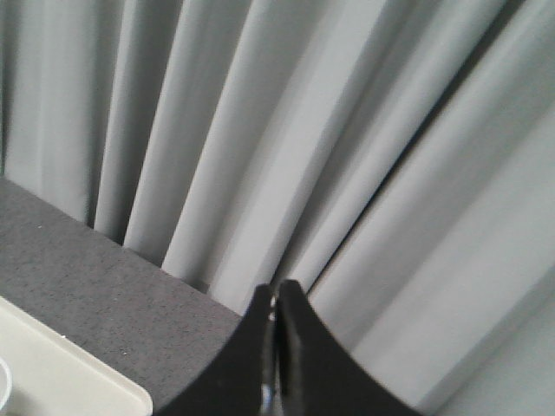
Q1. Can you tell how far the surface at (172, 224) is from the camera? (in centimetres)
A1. About 76.7cm.

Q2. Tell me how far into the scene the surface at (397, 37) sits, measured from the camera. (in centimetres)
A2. About 51.4cm.

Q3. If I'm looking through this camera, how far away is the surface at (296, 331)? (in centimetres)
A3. About 8.5cm.

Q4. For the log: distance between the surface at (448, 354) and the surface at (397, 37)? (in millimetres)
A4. About 442mm.

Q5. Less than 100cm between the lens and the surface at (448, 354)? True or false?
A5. True.

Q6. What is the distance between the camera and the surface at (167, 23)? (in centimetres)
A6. About 61.4cm.

